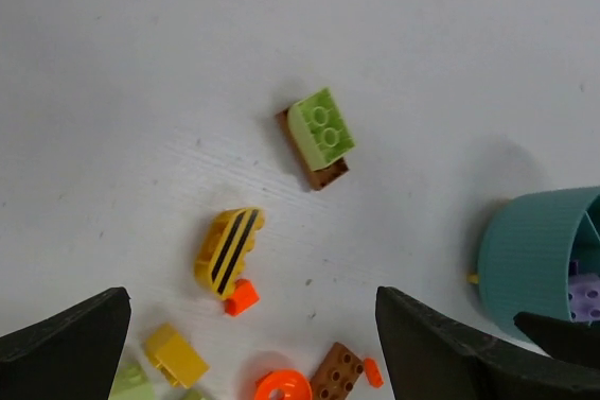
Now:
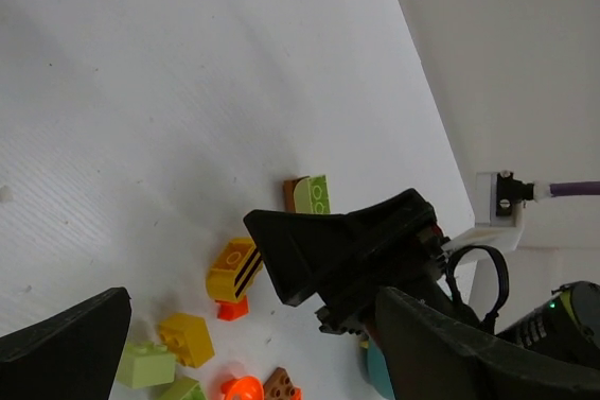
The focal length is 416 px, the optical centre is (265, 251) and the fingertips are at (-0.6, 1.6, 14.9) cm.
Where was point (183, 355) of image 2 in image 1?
[169, 378]
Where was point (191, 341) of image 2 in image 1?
[169, 362]
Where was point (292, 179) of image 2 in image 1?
[283, 110]
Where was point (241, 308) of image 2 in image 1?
[246, 296]
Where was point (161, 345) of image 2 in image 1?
[148, 365]
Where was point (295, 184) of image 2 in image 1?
[286, 114]
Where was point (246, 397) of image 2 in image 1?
[286, 393]
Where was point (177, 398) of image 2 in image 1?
out of view
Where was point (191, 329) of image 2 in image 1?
[166, 349]
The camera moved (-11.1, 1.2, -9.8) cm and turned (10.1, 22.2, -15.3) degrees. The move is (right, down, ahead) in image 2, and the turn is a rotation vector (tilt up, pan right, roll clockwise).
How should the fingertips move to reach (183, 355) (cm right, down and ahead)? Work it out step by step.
Match in image 1: (169, 378)
Lens distortion: small
Without the rotation = (169, 378) rotated by (-10.1, -22.2, 15.3) degrees = (-99, 437)
Parallax in x = -99 − 183 = -282 px
Pixels from centre = -99 − 265 = -364 px
Depth = (focal length × move right − pixels from centre × move ahead) / parallax = (416 × (-11.1) − (-364) × (-9.8)) / (-282) = (-4617.6 − 3567.2) / (-282) = -8184.8 / (-282) = 29.0 cm
Right of the camera = (x − centre x) × depth / focal length = (183 − 265) × 29.0 / 416 = -5.7 cm
Down from the camera = (y − centre y) × depth / focal length = (355 − 251) × 29.0 / 416 = 7.2 cm
From the fingertips = (right, down, depth) − fingertips = (-5.7, 7.2, 29.0) − (-0.6, 1.6, 14.9) = (-5.1, 5.6, 14.1) cm
If I closed now, would that point be between the fingertips? no
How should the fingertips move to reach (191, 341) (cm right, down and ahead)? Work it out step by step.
Match in image 1: (169, 362)
Lens distortion: small
Without the rotation = (169, 362) rotated by (-10.1, -22.2, 15.3) degrees = (-90, 415)
Parallax in x = -90 − 191 = -281 px
Pixels from centre = -90 − 265 = -355 px
Depth = (focal length × move right − pixels from centre × move ahead) / parallax = (416 × (-11.1) − (-355) × (-9.8)) / (-281) = (-4617.6 − 3479) / (-281) = -8096.6 / (-281) = 28.8 cm
Right of the camera = (x − centre x) × depth / focal length = (191 − 265) × 28.8 / 416 = -5.1 cm
Down from the camera = (y − centre y) × depth / focal length = (341 − 251) × 28.8 / 416 = 6.2 cm
From the fingertips = (right, down, depth) − fingertips = (-5.1, 6.2, 28.8) − (-0.6, 1.6, 14.9) = (-4.5, 4.6, 13.9) cm
If I closed now, would that point be between the fingertips? no
